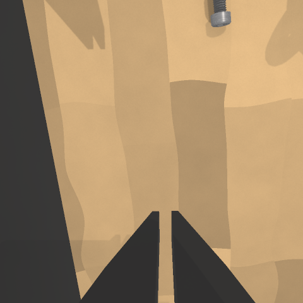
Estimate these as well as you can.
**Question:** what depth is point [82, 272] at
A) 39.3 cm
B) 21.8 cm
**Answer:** B

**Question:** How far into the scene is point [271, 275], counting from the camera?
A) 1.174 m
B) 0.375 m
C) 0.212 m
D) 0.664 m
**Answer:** C

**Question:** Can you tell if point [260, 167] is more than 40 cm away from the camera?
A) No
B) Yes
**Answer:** A

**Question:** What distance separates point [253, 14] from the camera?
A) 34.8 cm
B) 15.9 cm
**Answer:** B

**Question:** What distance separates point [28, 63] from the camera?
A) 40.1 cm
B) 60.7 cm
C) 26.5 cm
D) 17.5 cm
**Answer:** D

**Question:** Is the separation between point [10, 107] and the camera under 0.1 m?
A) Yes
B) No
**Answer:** B

